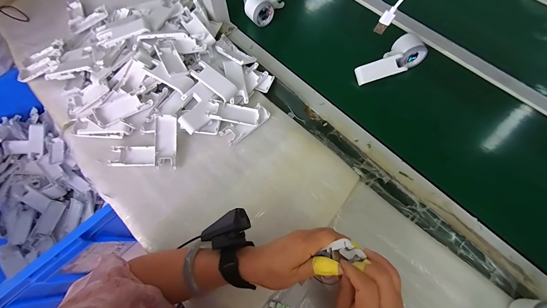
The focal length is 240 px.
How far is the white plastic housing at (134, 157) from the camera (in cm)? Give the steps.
Edge pixels: (107, 161), (155, 161)
Physical size ≈ 9.2 cm
Apparent size = 155 − 107 = 48 px
Distance from the camera = focal length × physical size / apparent size = 240 × 9.2 / 48 = 46.0 cm
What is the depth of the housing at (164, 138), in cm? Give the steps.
Edge pixels: (171, 115), (171, 168)
Physical size ≈ 10.2 cm
Apparent size = 168 − 115 = 53 px
Distance from the camera = focal length × physical size / apparent size = 240 × 10.2 / 53 = 46.2 cm
